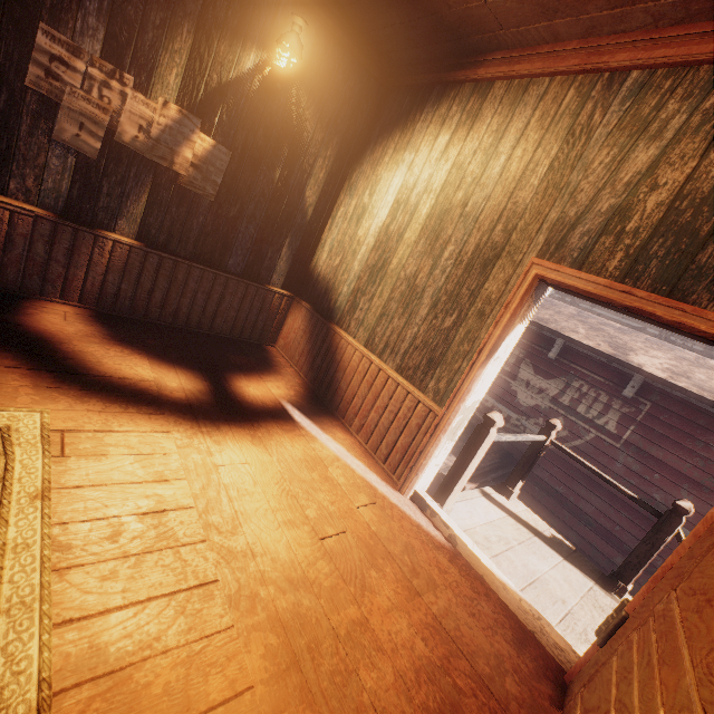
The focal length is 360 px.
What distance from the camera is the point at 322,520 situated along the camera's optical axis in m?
2.55

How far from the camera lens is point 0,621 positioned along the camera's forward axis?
130 cm

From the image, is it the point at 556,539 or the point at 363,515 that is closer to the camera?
the point at 363,515

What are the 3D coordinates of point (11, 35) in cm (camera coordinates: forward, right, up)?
(276, -267, 249)

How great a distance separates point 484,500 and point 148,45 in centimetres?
573

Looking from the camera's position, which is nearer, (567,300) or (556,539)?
(556,539)

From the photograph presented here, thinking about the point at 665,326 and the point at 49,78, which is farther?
the point at 49,78

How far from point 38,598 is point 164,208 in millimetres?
3624

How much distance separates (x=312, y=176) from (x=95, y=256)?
8.66ft

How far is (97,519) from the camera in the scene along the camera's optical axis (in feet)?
6.03

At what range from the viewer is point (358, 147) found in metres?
4.74

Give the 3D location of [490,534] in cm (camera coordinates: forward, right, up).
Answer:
(362, 135, -180)

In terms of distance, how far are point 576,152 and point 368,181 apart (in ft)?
7.93

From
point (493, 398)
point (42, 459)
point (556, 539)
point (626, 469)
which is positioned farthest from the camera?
point (493, 398)

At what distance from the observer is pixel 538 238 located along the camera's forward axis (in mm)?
2857

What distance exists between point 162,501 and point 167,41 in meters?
3.95

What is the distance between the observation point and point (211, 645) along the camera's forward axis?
1.56m

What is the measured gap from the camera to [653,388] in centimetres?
668

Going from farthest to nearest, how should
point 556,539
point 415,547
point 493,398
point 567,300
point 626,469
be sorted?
point 567,300 → point 493,398 → point 626,469 → point 556,539 → point 415,547

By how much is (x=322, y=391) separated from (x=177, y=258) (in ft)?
7.50

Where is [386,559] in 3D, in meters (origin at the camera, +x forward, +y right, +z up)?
(2.48, 0.21, -1.41)

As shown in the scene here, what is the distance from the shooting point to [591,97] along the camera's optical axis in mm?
2734

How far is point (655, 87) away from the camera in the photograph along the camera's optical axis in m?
2.45
